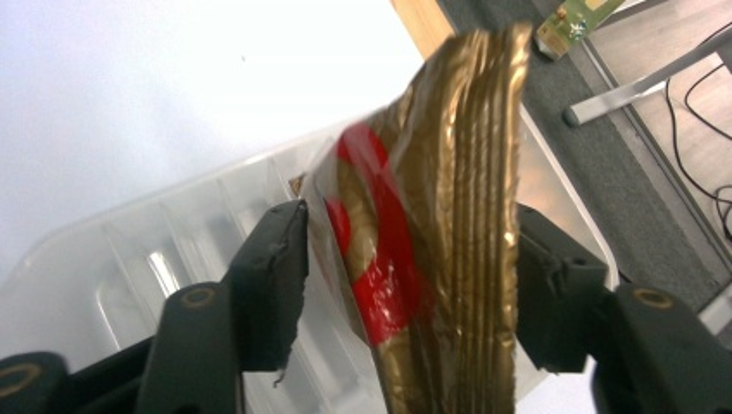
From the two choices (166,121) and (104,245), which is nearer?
(104,245)

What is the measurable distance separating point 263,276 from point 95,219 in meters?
0.186

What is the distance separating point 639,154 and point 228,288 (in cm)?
150.3

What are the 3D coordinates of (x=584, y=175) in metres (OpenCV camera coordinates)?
(0.667, -0.096, 1.138)

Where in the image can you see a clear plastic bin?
(130, 276)

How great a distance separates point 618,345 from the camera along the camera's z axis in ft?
0.203

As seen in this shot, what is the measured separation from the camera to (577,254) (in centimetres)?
7.4

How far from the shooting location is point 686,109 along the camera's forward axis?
1359mm

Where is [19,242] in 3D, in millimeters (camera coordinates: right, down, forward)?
(-178, 18, 192)

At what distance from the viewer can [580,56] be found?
1268 mm

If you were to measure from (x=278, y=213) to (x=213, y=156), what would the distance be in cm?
15.7

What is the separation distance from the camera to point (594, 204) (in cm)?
112.1

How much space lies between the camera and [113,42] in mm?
231

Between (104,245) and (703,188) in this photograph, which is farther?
(703,188)

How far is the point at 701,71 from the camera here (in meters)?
1.437

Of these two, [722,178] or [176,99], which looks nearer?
[176,99]

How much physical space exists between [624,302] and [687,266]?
1.487m

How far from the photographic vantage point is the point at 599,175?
3.795 ft
